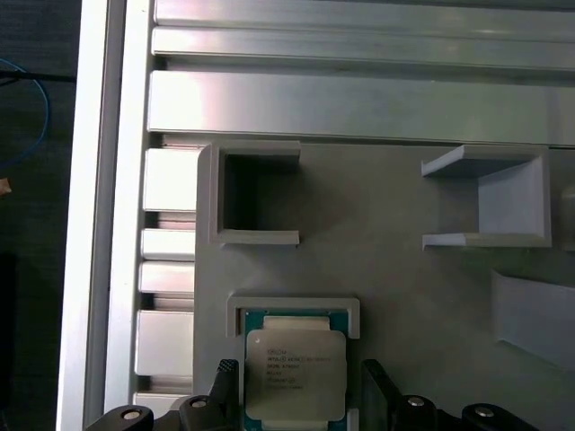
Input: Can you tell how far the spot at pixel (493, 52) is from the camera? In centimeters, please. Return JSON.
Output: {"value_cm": 17.9}
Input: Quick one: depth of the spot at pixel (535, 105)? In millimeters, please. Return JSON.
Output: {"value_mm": 177}
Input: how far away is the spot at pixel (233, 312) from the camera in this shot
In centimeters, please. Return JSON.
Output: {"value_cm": 15.4}
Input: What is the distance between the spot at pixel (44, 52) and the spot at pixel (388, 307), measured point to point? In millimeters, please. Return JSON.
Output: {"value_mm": 1277}
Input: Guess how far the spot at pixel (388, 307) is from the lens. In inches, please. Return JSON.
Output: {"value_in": 6.6}
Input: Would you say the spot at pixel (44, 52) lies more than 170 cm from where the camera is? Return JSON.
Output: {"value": false}
